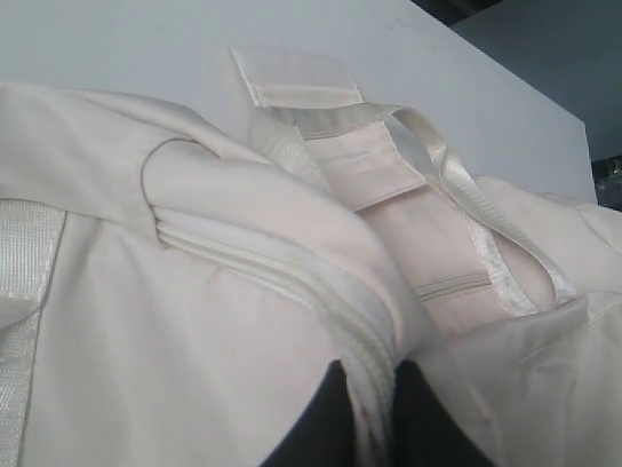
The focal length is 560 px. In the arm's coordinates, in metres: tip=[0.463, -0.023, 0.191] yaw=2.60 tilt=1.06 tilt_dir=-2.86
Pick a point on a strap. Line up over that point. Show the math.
Strap: pixel (31, 226)
Where the gripper would land: (96, 417)
Offset right in the image ~ -0.027 m
Offset up in the image ~ 0.064 m
Image right, in the arm's axes = (cos(yaw), sin(yaw)) = (cos(2.60), sin(2.60)) = (-0.857, 0.516)
Image up, in the arm's axes = (-sin(yaw), cos(yaw)) = (-0.516, -0.857)
Move = offset right * image right + offset up * image up = -0.027 * (-0.857, 0.516) + 0.064 * (-0.516, -0.857) = (-0.010, -0.069) m
Goal = tip + move = (0.463, -0.023) + (-0.010, -0.069) = (0.453, -0.092) m
Length of the move = sqrt((-0.010)**2 + (-0.069)**2) = 0.070 m
Lined up before moving (within 0.02 m)? 0.070 >= 0.02, so no
